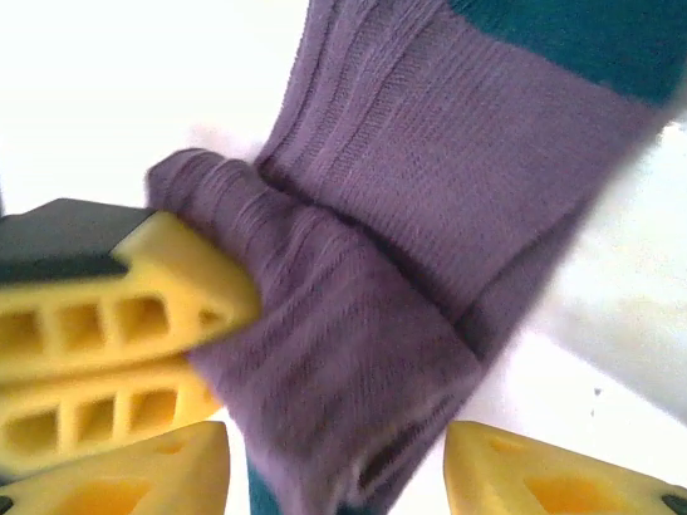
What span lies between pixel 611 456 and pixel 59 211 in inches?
5.64

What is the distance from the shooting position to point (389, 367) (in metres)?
0.100

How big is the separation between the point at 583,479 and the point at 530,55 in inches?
3.02

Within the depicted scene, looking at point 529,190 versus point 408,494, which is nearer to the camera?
point 529,190

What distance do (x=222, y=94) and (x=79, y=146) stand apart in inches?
4.36

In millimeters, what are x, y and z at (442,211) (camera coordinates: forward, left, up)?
(115, -23, 11)

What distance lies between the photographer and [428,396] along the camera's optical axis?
3.97 inches

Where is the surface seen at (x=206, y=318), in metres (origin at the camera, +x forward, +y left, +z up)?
(0.110, 0.031, -0.014)

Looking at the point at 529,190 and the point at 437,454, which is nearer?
the point at 529,190

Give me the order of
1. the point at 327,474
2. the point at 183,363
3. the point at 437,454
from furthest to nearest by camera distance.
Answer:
1. the point at 437,454
2. the point at 183,363
3. the point at 327,474

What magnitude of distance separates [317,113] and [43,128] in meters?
0.197

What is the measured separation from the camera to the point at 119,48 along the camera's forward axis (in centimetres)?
19.6

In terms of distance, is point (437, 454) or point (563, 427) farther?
point (437, 454)

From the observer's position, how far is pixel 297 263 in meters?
0.116

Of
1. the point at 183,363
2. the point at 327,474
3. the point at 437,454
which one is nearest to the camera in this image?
the point at 327,474

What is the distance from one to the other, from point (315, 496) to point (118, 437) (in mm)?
48

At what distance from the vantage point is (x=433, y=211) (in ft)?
0.381

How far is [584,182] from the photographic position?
10.0 cm

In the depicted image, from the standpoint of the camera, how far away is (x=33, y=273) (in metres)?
0.092

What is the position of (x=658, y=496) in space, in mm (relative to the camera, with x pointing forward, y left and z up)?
(64, -41, -31)

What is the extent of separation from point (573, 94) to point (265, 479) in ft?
0.316

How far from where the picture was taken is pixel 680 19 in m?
0.084

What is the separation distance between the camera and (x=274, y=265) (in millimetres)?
118
